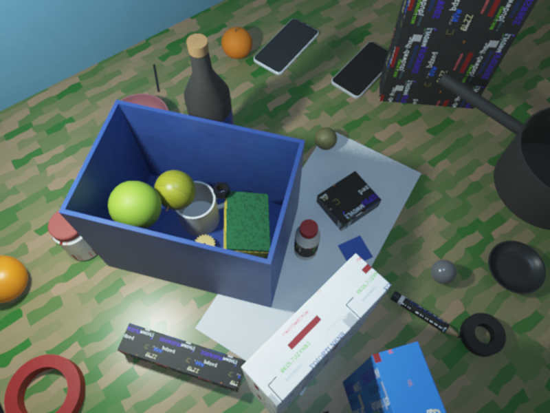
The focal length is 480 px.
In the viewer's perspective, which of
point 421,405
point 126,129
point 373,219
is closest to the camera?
point 421,405

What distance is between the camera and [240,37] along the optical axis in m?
1.017

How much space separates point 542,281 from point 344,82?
0.545 meters

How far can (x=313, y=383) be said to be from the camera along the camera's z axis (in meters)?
0.765

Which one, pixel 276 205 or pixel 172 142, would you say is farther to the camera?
pixel 276 205

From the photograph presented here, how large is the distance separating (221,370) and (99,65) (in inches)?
28.32

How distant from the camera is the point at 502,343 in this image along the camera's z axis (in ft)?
2.544

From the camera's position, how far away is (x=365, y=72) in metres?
1.042

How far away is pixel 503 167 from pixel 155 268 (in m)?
0.656

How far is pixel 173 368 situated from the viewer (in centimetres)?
73.5

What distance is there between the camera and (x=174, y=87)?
1032 millimetres

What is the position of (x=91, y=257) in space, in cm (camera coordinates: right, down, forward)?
(-32.7, 9.1, 85.0)

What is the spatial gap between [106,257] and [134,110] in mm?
248

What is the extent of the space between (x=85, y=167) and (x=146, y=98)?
1.071ft

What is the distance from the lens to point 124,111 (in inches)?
29.62

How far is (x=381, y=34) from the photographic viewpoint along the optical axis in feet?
3.619

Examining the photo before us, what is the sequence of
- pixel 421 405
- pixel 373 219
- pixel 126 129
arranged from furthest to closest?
pixel 373 219
pixel 126 129
pixel 421 405

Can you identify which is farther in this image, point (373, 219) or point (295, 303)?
point (373, 219)

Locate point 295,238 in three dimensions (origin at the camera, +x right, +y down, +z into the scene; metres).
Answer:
(0.035, 0.054, 0.804)

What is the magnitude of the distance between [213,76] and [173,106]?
29.0 cm

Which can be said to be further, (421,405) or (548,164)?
(548,164)

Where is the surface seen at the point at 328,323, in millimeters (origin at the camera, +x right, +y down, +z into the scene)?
(60, 130, 534)

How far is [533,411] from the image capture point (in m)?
0.747
